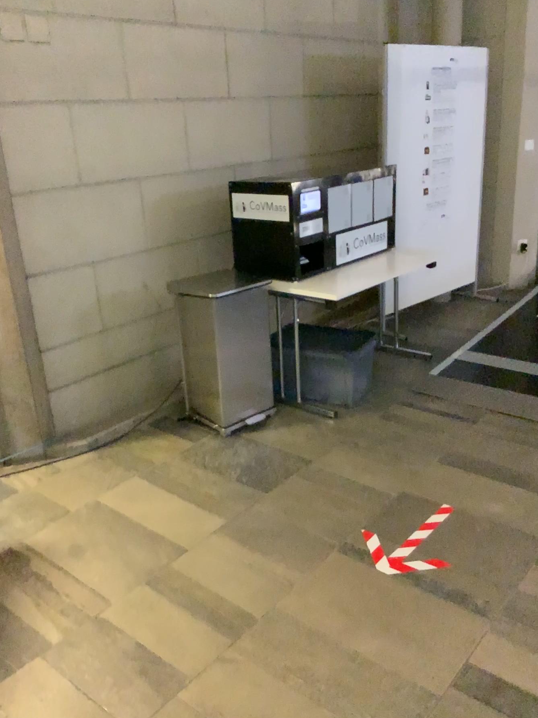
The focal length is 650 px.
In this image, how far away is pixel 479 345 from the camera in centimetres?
432

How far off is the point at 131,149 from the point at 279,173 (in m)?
1.28

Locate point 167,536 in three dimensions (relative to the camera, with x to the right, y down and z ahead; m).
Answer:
(-0.40, 0.70, 2.57)

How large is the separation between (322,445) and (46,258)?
1.65 meters

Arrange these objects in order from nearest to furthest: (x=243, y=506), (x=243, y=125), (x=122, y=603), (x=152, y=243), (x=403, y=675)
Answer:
(x=403, y=675)
(x=122, y=603)
(x=243, y=506)
(x=152, y=243)
(x=243, y=125)

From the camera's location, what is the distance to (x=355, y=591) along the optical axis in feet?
7.30

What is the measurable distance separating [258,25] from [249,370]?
7.35 feet

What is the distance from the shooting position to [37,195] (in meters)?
3.09

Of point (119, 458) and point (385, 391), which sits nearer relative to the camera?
point (119, 458)

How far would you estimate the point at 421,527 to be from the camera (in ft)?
8.30

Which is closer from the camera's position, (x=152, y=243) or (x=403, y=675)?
(x=403, y=675)

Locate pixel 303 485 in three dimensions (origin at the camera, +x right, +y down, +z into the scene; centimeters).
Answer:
(15, 56, 288)

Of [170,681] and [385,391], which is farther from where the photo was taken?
[385,391]

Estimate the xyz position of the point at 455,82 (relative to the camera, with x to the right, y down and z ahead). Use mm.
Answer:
(1371, -2033, 4713)

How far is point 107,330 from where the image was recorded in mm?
3581

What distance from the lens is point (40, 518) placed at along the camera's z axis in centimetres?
274

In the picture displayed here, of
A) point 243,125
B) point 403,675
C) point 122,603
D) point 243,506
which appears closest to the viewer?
point 403,675

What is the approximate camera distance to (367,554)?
7.87 ft

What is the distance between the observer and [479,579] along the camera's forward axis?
2.25 metres

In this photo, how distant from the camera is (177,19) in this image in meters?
3.53

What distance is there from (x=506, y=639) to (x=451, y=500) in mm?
756

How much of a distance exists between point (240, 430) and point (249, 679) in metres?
1.58

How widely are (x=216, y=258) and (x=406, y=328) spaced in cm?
160
